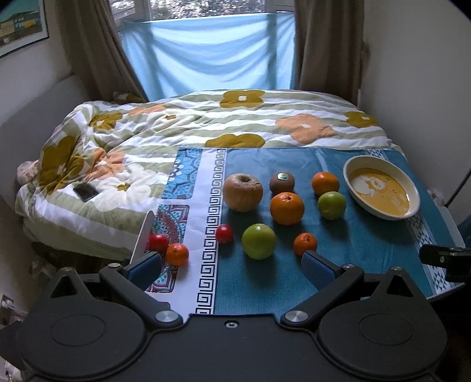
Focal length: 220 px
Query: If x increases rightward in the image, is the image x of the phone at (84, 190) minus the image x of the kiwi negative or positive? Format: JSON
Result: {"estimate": "negative"}
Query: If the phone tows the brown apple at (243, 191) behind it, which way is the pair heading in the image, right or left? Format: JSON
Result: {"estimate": "left"}
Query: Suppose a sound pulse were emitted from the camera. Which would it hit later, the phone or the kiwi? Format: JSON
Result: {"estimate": "the phone"}
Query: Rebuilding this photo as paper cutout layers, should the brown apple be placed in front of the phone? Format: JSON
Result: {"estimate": "yes"}
